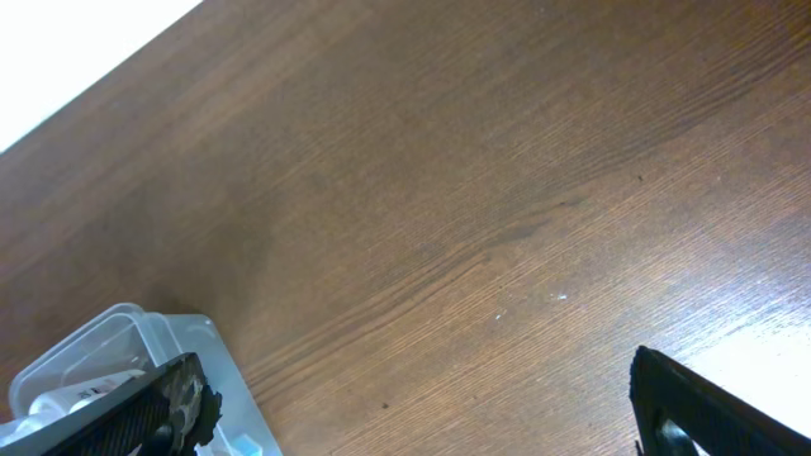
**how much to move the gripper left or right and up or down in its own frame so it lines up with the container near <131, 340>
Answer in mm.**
Left by 227 mm and down by 156 mm.

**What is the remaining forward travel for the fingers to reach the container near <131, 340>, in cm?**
19.7 cm.

